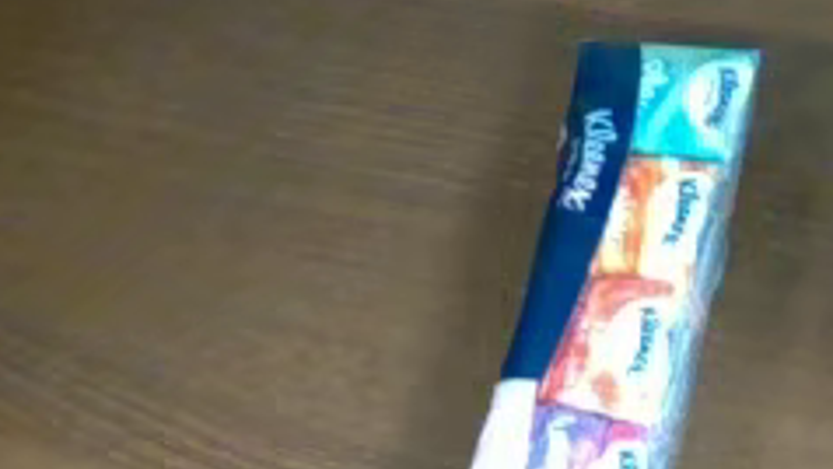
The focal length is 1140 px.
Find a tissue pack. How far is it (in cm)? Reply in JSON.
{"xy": [596, 400], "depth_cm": 42.7}
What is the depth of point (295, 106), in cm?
57.0
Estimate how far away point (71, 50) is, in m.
0.61
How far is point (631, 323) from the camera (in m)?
0.43
